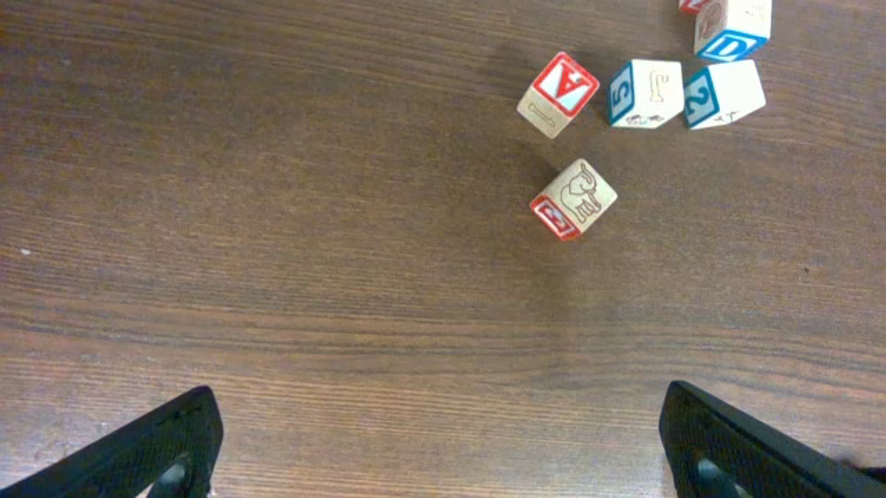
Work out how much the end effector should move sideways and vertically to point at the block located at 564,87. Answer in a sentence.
It needs 7 cm to the right and 4 cm up.

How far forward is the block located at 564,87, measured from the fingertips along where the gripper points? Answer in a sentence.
It's 19 cm.

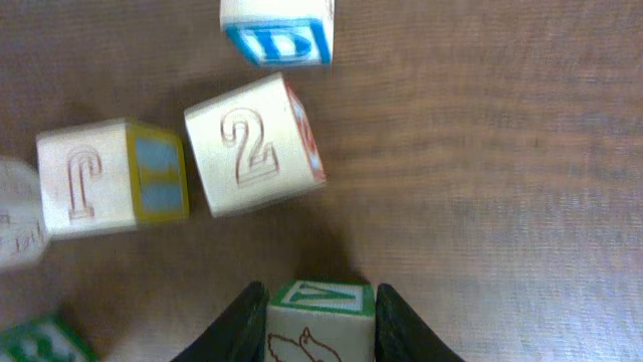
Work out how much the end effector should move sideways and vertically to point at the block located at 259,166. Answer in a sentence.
It needs 2 cm to the left and 4 cm up.

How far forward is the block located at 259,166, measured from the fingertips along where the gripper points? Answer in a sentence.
It's 1 cm.

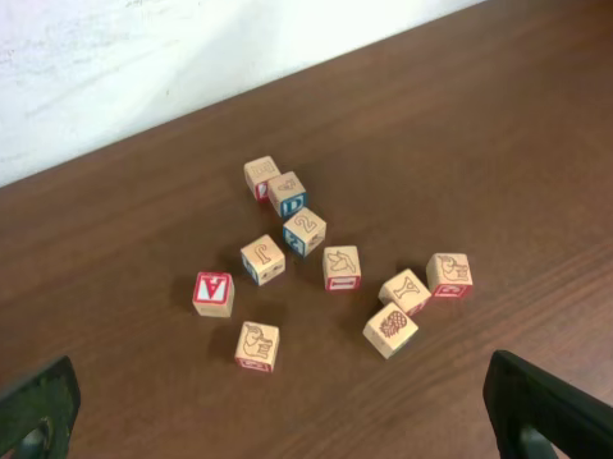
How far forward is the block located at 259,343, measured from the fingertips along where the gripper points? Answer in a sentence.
It's 19 cm.

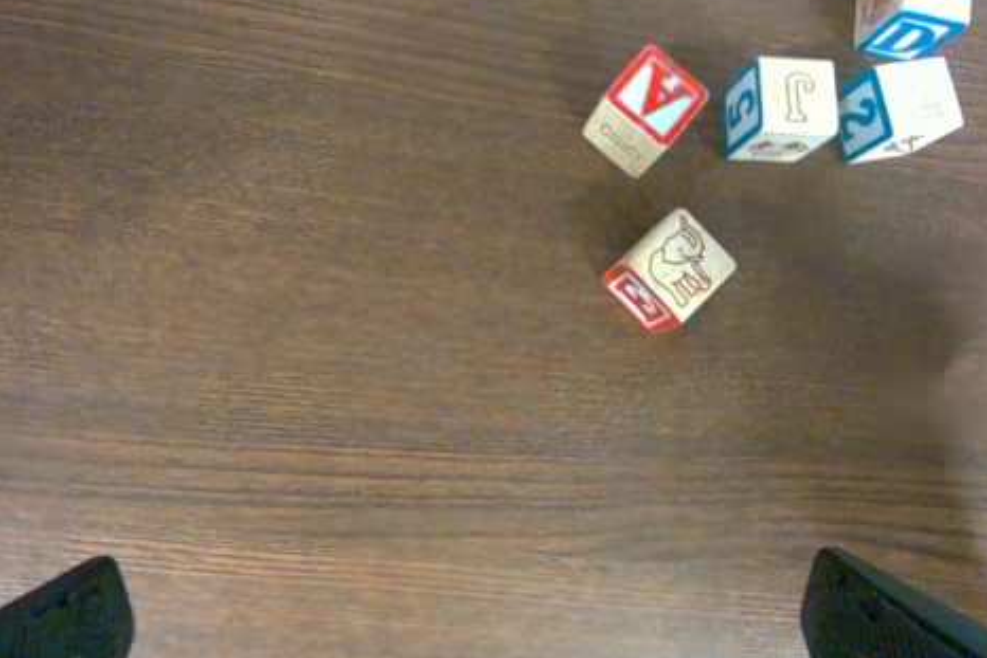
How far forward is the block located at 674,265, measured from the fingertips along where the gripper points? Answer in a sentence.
It's 16 cm.

